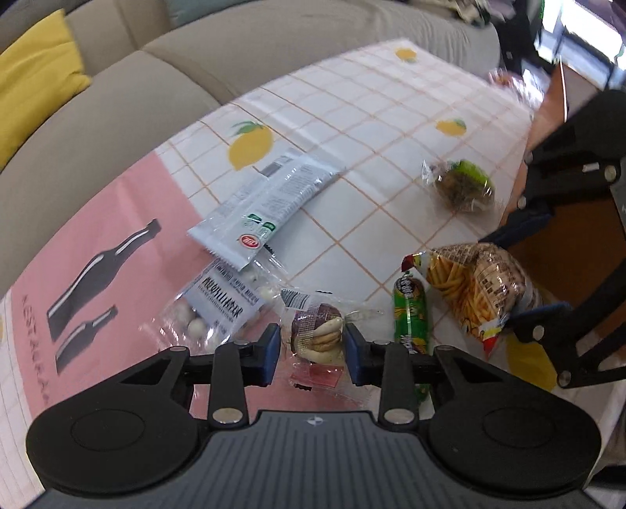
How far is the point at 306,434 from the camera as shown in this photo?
0.054 m

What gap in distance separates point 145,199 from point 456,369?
0.984 feet

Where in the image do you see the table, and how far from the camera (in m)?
(372, 110), 0.306 m

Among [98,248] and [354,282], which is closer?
[354,282]

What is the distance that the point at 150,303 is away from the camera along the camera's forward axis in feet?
0.673

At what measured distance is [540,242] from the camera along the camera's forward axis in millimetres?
154

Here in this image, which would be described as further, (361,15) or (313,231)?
(361,15)

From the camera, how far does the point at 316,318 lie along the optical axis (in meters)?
0.140

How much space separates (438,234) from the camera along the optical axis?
0.221 metres

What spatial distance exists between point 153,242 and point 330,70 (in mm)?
339

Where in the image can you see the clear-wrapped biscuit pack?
[318, 337]

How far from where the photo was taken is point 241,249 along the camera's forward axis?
20.1 cm

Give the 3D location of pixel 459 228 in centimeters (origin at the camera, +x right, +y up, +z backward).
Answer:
(12.2, 2.8, -22.3)

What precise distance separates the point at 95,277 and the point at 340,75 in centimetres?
39.5

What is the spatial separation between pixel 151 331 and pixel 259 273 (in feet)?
0.320

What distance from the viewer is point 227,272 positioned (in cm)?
19.7

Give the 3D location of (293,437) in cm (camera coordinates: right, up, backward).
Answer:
(-0.4, -3.7, -5.3)

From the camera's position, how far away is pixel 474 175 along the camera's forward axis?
19.7cm

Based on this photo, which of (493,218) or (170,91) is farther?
(170,91)
